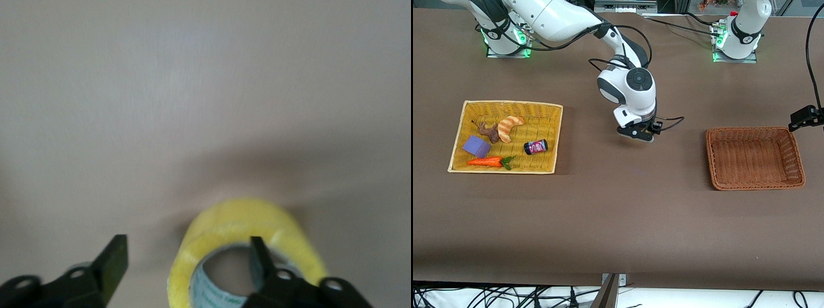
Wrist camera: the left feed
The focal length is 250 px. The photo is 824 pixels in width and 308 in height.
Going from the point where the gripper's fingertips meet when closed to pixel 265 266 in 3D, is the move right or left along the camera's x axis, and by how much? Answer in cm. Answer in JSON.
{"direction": "right", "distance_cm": 3.8}

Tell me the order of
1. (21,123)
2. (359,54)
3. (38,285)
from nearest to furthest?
(38,285), (359,54), (21,123)

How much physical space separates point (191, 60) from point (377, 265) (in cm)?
23.1

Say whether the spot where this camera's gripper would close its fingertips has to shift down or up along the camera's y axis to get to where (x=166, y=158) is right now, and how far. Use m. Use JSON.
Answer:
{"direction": "up", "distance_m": 0.057}

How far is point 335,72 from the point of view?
0.625 feet

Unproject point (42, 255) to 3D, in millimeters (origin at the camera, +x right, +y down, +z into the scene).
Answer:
(-166, 102, 249)

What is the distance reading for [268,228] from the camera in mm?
163

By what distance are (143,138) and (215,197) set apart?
0.08m

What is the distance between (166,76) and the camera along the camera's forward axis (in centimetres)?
20.9

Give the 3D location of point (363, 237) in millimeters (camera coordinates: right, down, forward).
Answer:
(130, 68, 204)

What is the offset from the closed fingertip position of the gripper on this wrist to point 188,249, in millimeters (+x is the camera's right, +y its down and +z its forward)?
(-3, 6, 9)

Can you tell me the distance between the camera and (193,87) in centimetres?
20.7

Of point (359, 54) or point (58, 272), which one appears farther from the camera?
point (58, 272)

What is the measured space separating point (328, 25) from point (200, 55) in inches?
3.96

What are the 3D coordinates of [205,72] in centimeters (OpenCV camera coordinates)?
(-0.2, -6.8, 20.4)

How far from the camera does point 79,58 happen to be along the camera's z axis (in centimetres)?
21.6

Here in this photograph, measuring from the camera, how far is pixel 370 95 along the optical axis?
0.19 meters

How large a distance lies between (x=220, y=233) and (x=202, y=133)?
0.09 m

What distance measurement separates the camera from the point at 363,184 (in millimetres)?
199

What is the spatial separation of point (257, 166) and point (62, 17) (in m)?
0.21

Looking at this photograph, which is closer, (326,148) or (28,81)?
(326,148)

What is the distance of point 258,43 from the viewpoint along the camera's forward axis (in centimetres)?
19.6

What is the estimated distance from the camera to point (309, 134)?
200 mm

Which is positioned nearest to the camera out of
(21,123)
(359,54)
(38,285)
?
(38,285)

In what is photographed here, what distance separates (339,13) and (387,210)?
0.16m

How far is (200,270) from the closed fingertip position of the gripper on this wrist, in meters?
0.07
